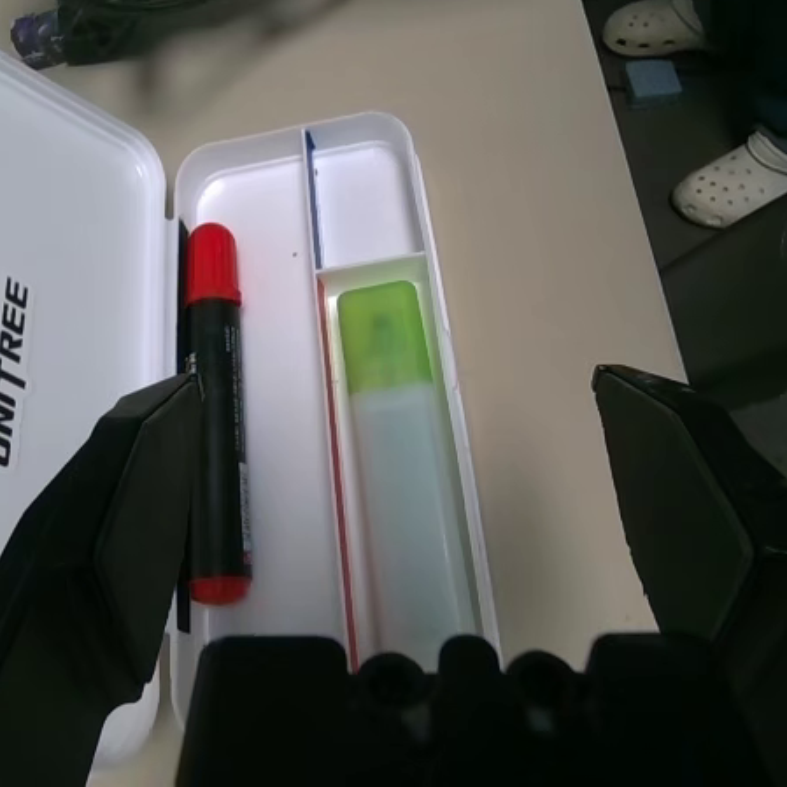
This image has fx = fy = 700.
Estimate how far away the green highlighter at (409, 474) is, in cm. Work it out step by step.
Actual size ≈ 2.7 cm
Opposite edges: (362, 480), (454, 469)
Size in the image = √((454 - 362)² + (480 - 469)²) = 93 px
Depth = focal length · actual size / size in the image = 700 · 2.7 / 93 = 20.3 cm
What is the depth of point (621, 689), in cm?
6.2
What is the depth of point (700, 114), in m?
1.042
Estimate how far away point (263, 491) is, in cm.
21.0
